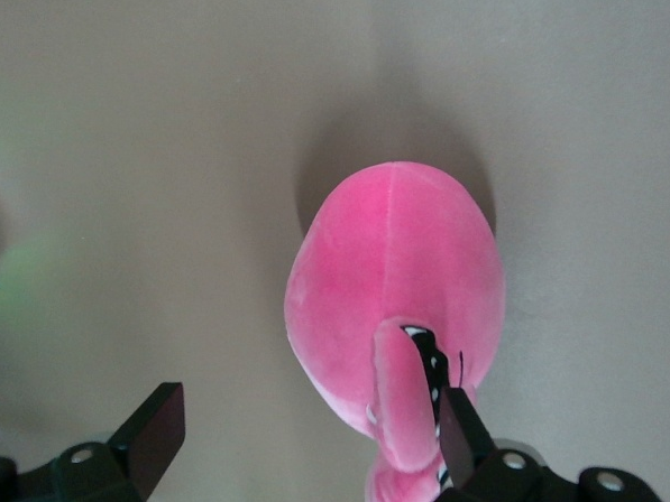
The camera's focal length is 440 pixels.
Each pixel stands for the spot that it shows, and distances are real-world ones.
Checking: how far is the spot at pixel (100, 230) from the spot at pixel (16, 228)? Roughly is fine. about 119 mm
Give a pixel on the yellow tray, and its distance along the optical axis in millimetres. yellow tray not found
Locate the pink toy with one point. (395, 289)
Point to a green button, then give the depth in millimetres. not in this picture
